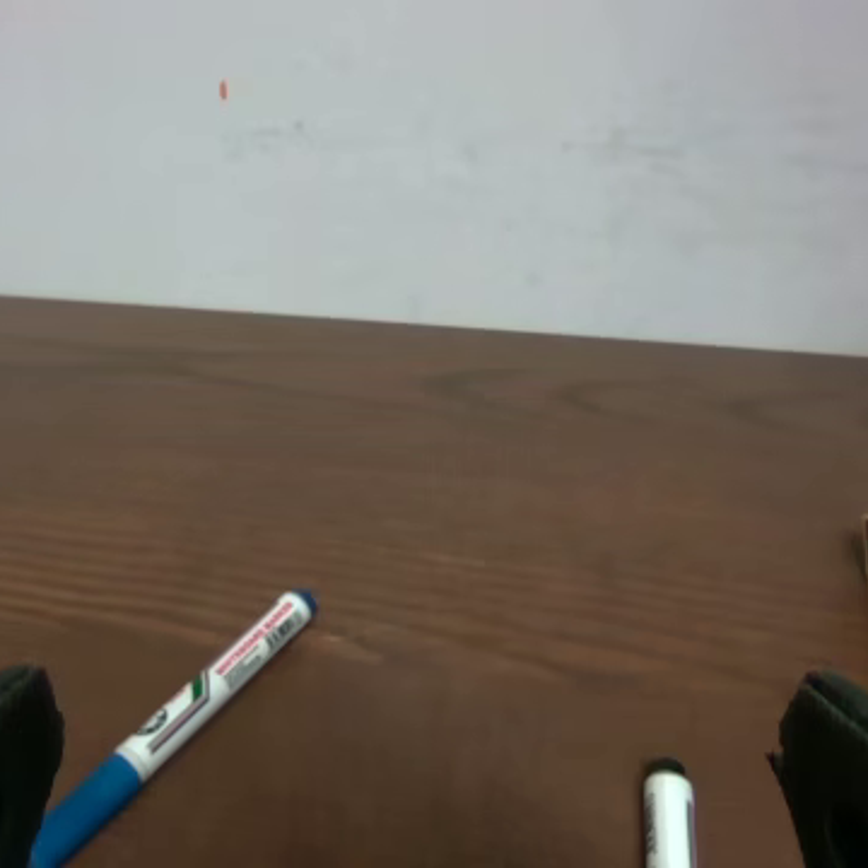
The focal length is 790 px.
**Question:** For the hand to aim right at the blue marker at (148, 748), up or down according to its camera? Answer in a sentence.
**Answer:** To point right at the blue marker at (148, 748), the image-frame shift for the gripper is down.

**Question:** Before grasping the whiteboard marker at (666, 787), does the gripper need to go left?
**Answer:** no

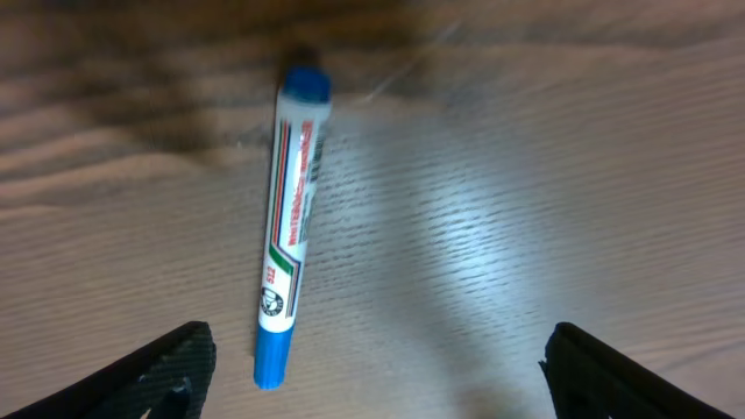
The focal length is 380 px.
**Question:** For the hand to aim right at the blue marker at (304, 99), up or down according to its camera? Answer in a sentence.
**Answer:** To point right at the blue marker at (304, 99), the image-frame shift for the gripper is up.

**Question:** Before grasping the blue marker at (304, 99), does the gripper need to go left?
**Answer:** yes

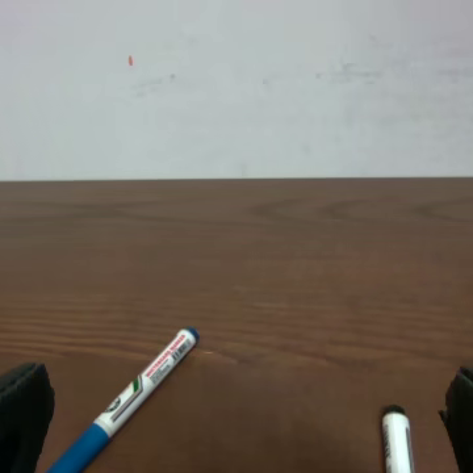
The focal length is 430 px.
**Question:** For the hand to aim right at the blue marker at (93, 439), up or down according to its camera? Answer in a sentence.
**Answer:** To point right at the blue marker at (93, 439), the image-frame shift for the gripper is down.

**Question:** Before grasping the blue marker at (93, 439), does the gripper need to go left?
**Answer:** yes

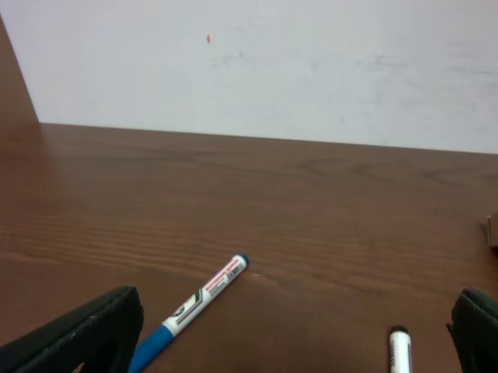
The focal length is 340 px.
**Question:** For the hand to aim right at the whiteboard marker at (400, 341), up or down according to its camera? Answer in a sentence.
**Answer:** To point right at the whiteboard marker at (400, 341), the image-frame shift for the gripper is down.

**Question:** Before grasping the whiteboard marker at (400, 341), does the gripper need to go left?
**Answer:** no

